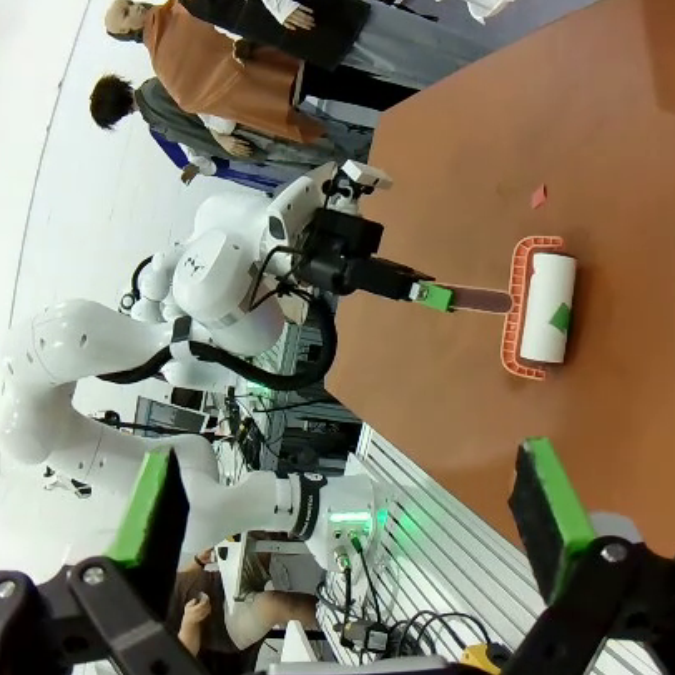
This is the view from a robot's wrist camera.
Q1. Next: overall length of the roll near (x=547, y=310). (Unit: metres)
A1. approx. 0.104 metres

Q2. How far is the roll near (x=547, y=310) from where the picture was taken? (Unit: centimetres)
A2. approx. 55.3 centimetres

